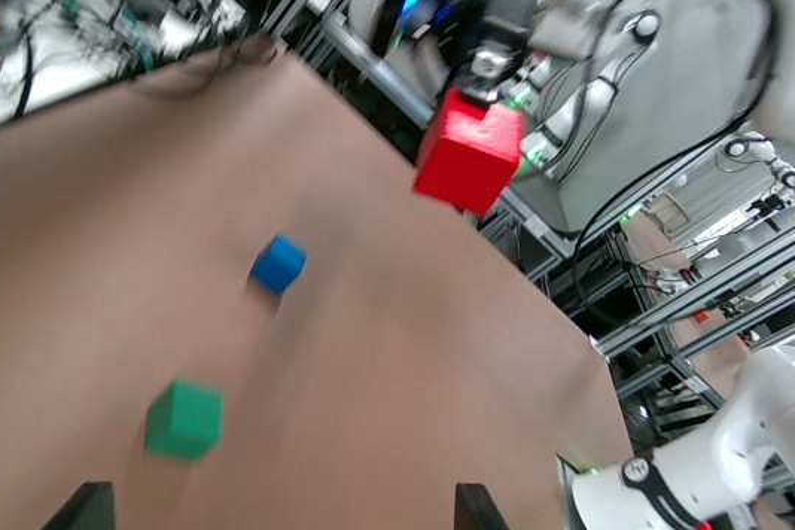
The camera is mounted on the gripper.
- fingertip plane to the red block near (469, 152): 16.9 cm
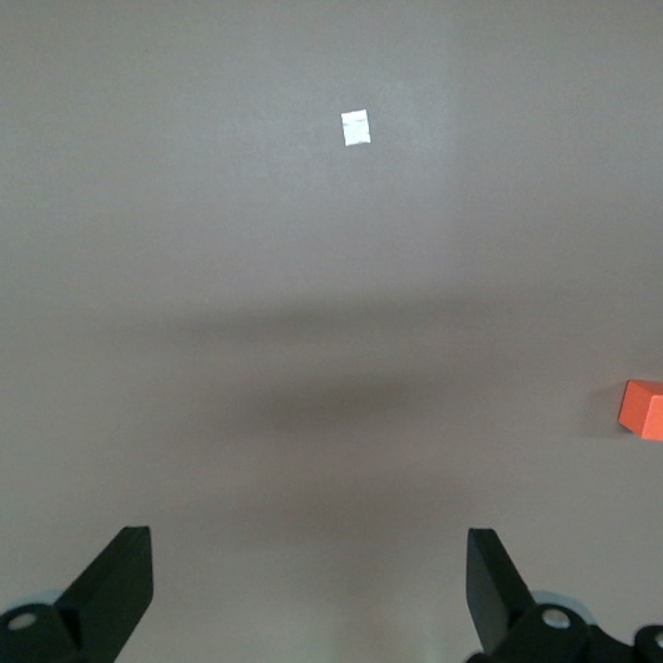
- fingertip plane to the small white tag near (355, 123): 36.7 cm
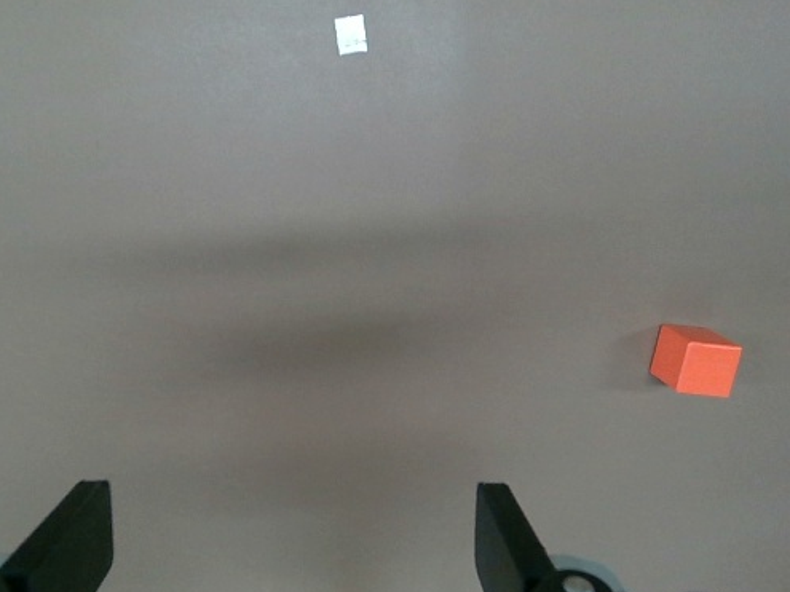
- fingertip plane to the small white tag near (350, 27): 37.4 cm
